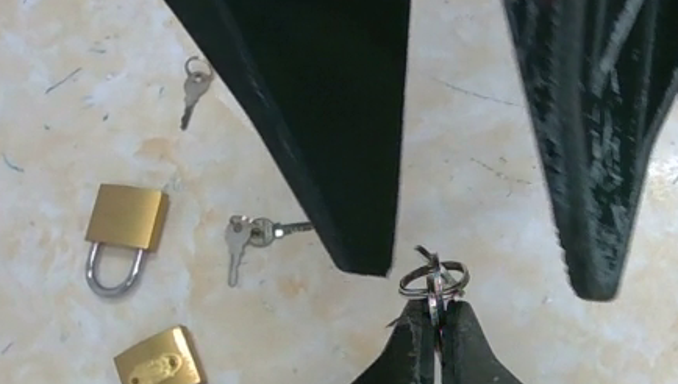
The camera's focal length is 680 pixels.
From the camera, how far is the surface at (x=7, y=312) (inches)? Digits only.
14.8
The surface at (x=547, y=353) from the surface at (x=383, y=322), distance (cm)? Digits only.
7.9
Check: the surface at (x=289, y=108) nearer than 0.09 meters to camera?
no
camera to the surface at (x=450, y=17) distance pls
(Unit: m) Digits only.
0.368
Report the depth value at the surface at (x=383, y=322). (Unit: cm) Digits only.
32.3
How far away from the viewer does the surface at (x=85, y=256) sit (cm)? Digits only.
37.6
